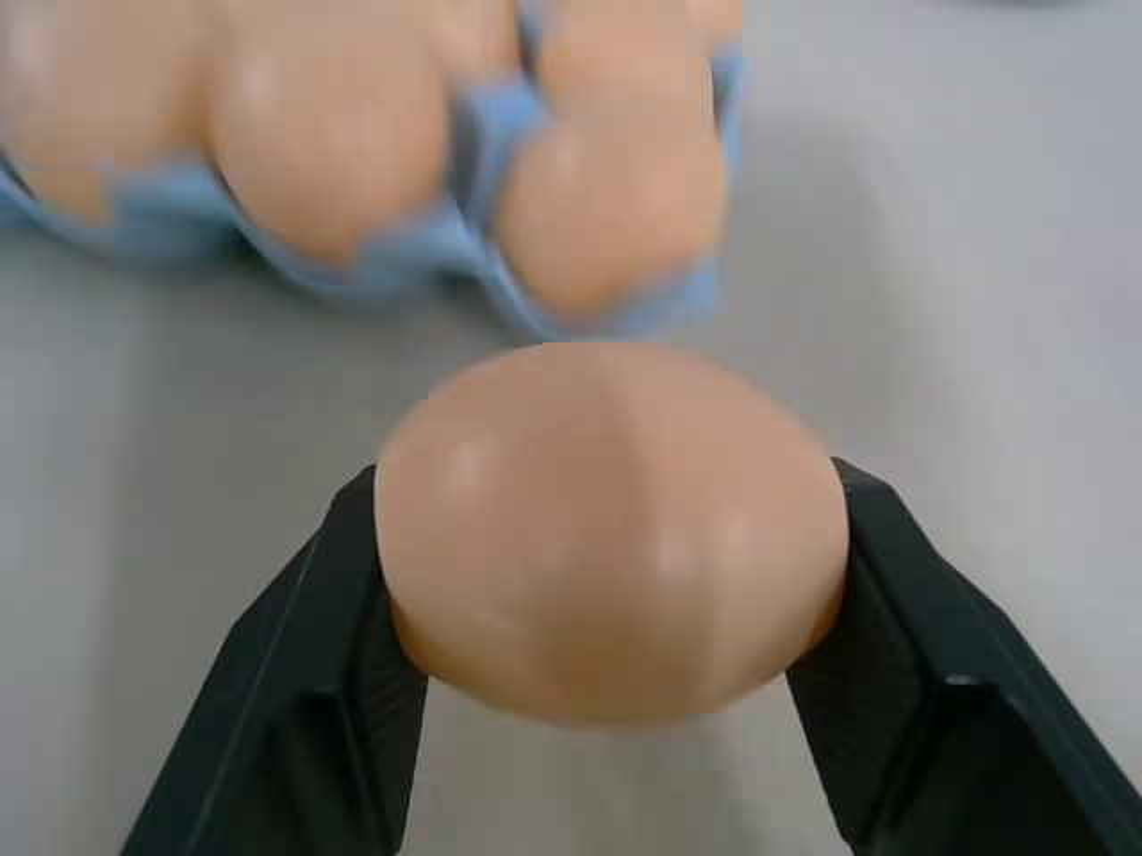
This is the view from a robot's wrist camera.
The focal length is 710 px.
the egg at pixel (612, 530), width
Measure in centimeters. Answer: 4.5 centimeters
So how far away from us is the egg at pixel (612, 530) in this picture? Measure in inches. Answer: 2.4 inches
